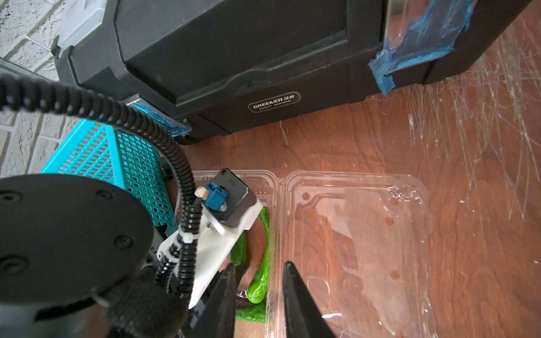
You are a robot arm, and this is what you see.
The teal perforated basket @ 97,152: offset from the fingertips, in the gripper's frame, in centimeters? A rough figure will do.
It's 30 cm to the left, 4 cm down and 25 cm forward.
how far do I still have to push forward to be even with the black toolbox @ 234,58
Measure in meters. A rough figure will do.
Around 0.11 m forward.
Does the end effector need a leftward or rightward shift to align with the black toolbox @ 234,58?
My answer: left.
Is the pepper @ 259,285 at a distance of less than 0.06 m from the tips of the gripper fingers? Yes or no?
no
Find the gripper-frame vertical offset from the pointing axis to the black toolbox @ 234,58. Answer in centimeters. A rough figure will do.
The up/down move of the end effector in its own frame that lines it up with the black toolbox @ 234,58 is 9 cm up.
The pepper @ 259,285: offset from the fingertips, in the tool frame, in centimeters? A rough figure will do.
Measured from the fingertips in the end effector's frame, the pepper @ 259,285 lies 1 cm to the left, 12 cm down and 8 cm forward.
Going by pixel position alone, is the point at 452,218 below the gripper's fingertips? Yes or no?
No.
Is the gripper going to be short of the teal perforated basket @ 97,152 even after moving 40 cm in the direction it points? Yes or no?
no
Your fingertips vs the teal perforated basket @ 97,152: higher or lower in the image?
In the image, the fingertips appear lower than the teal perforated basket @ 97,152.
